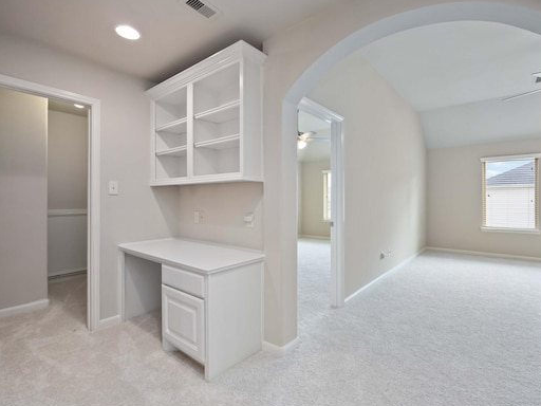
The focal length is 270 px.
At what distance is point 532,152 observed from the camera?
495cm

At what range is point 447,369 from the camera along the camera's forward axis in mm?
1800

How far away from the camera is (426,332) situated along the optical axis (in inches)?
91.3

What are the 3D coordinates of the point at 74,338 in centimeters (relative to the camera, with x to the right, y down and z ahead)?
(-163, 114, 234)

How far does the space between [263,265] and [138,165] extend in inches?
65.9

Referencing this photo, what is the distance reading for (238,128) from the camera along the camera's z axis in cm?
249

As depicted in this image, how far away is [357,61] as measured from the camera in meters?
3.30

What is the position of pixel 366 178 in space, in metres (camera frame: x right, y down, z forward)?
(1.28, -0.33, 3.49)

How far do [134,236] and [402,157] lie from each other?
4.38 meters

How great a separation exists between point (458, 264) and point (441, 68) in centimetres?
335

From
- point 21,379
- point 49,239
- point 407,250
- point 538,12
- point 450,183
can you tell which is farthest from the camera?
point 450,183

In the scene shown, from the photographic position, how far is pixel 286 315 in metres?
2.07

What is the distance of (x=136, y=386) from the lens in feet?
5.65

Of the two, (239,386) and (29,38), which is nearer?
(239,386)

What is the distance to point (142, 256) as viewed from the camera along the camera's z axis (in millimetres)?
2308

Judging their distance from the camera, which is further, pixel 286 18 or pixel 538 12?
pixel 286 18

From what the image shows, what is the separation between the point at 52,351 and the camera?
84.7 inches

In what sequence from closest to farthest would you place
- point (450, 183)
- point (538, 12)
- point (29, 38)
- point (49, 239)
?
point (538, 12), point (29, 38), point (49, 239), point (450, 183)

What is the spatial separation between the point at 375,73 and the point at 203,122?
8.96 feet

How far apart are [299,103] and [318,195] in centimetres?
613

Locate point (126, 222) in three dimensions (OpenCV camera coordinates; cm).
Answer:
(-140, 19, 270)

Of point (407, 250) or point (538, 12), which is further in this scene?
point (407, 250)

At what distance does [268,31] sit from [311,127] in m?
4.57
